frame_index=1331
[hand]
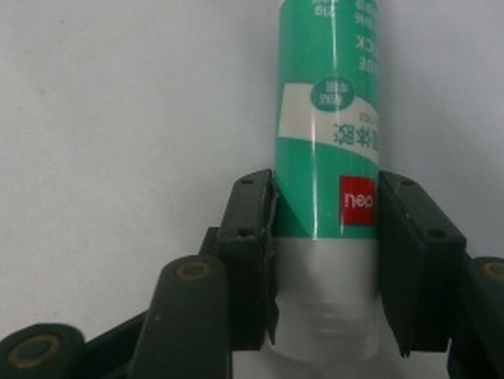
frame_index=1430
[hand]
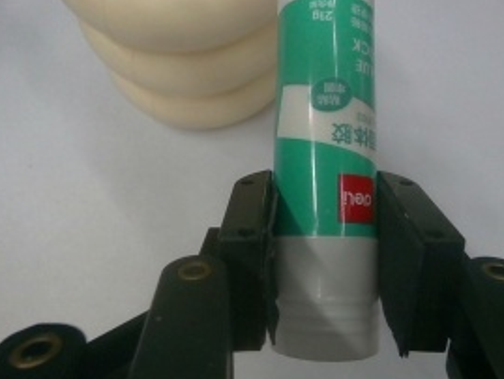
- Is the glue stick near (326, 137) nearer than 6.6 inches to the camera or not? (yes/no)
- Yes.
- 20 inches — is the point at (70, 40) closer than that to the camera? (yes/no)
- Yes.
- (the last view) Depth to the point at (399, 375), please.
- Around 7.1 inches.
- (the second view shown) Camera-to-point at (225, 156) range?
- Around 8.5 inches.
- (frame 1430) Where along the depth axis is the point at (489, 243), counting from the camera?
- Around 7.7 inches.
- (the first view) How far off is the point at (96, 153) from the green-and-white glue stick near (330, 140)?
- Around 2.7 inches.
